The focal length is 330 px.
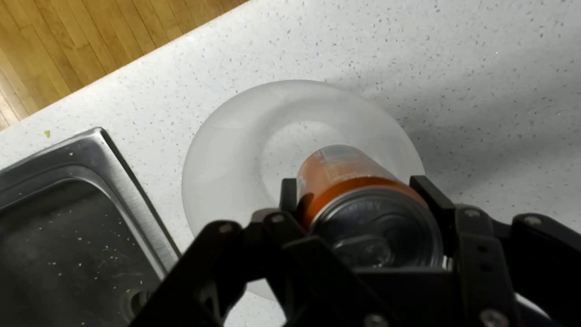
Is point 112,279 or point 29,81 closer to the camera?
point 112,279

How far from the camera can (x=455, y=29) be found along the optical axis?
29.5cm

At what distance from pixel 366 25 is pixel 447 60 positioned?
81 millimetres

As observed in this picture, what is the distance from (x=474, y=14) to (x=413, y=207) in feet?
0.808

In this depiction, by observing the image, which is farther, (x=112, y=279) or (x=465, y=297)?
(x=112, y=279)

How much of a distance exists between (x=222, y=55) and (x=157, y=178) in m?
0.158

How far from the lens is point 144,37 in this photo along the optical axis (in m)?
1.216

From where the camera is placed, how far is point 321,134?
13.29 inches

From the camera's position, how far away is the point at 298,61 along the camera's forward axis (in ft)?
1.051

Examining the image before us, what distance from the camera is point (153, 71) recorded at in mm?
342

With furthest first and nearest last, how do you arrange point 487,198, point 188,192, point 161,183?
1. point 161,183
2. point 487,198
3. point 188,192

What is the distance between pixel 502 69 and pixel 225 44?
0.257m

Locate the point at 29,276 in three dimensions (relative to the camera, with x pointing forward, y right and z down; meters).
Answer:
(0.462, -0.364, 0.156)

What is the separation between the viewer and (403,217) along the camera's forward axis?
0.412 feet

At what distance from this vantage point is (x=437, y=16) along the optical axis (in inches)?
11.56

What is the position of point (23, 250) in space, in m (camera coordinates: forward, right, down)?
(0.446, -0.359, 0.116)

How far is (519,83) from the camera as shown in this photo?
301 mm
